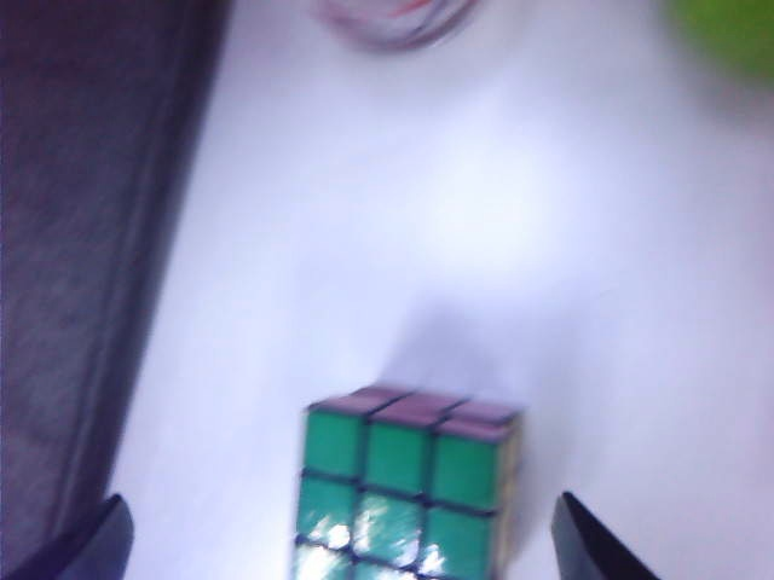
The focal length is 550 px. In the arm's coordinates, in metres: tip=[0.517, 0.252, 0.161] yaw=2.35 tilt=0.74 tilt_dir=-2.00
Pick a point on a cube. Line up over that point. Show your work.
Cube: pixel (410, 489)
Going straight down, the gripper lands at: (428, 451)
Offset right in the image ≈ -0.006 m
Offset up in the image ≈ -0.011 m
Image right, in the arm's axes = (cos(yaw), sin(yaw)) = (cos(2.35), sin(2.35)) = (-0.703, 0.711)
Image up, in the arm's axes = (-sin(yaw), cos(yaw)) = (-0.711, -0.703)
Move = offset right × image right + offset up × image up = -0.006 × (-0.703, 0.711) + (-0.011) × (-0.711, -0.703) = (0.012, 0.003) m
New position = tip + move = (0.517, 0.252) + (0.012, 0.003) = (0.529, 0.255) m
Distance to move = √(0.012² + 0.003²) = 0.012 m
Lined up already (within 0.02 m)? 0.012 < 0.02, so yes
